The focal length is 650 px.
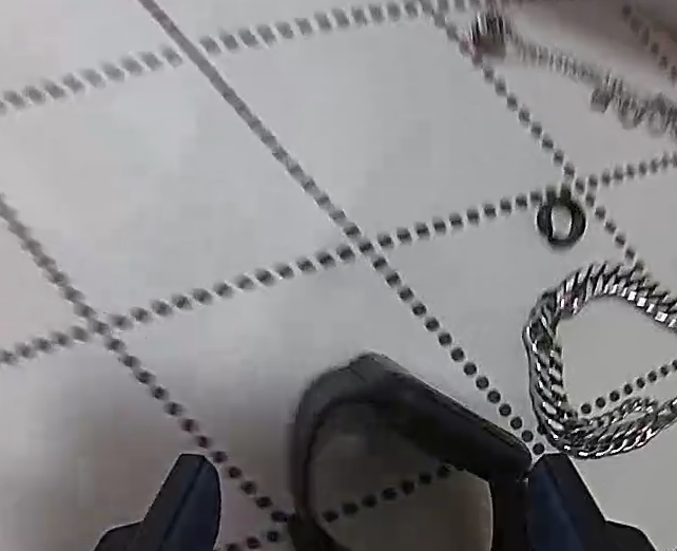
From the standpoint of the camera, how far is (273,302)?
14.3 cm

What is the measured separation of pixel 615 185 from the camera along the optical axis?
166 millimetres

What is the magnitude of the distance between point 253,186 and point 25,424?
0.244ft

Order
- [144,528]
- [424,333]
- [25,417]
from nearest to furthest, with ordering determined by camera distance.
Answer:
[144,528], [25,417], [424,333]

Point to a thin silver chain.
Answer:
(618, 92)

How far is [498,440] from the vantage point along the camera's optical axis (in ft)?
0.46

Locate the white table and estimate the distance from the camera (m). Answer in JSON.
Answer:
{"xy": [27, 129], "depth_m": 0.134}

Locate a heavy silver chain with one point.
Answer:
(630, 355)

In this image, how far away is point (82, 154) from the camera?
13.7 centimetres

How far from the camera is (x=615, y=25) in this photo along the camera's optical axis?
0.17 m

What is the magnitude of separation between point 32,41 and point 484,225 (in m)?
0.12

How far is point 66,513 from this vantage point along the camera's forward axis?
128 mm

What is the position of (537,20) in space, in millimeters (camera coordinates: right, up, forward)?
(55, 72, 166)

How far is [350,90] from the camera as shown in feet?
0.50

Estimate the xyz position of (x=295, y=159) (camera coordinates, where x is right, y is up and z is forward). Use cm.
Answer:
(-1.0, 2.7, 14.7)

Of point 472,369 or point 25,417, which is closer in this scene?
point 25,417

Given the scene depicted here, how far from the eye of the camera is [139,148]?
0.14 m

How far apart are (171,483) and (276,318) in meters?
0.05

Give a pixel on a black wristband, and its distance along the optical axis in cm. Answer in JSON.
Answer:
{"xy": [407, 512], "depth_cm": 14.6}

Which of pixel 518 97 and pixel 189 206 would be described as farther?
pixel 518 97

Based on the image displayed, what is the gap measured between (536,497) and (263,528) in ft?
0.21
